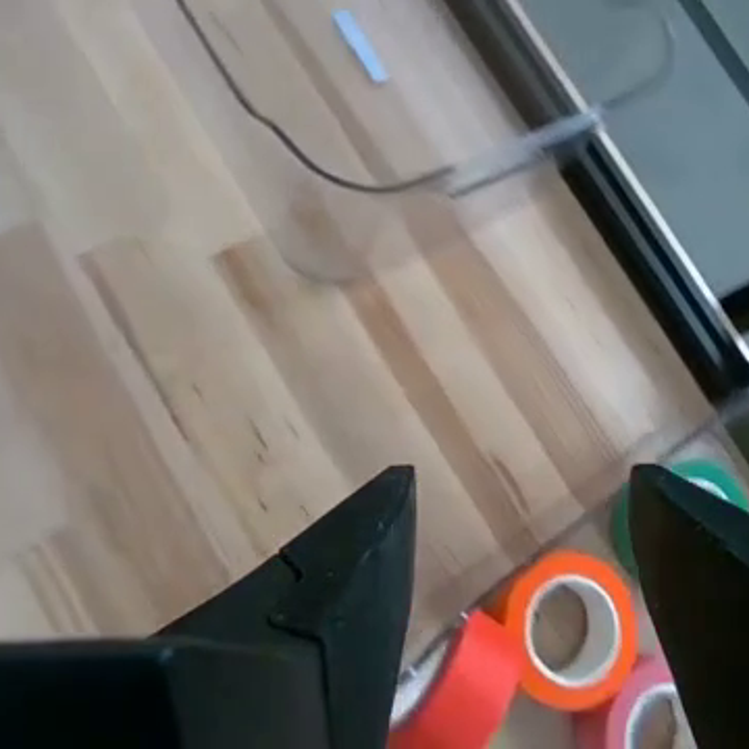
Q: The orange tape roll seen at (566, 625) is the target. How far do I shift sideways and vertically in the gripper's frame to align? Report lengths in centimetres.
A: 3 cm right / 15 cm down
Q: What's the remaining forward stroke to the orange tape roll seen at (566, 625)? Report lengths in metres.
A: around 0.15 m
